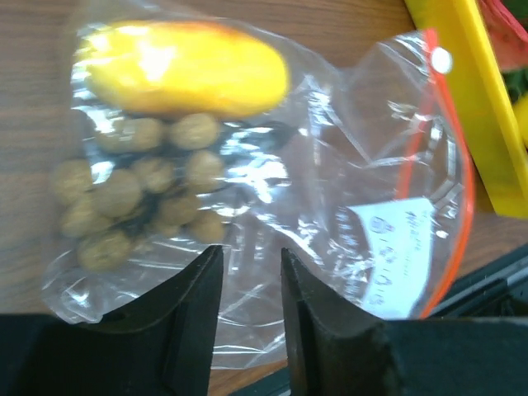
Input: Report the point-to-point distance between the yellow-orange mango near column 186, row 69 and the white label near column 396, row 256.
Output: 161 mm
Input: Verify: width of the yellow-orange mango > 110 mm? Return a boolean.
Output: False
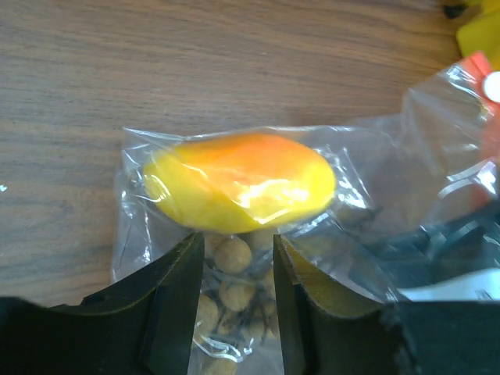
Input: Report the point-to-point distance between the balls near column 233, row 254 and the mango near column 242, row 181.
Output: 63 mm
Input: Verify: width of the mango > 80 mm? Return a boolean.
Output: False
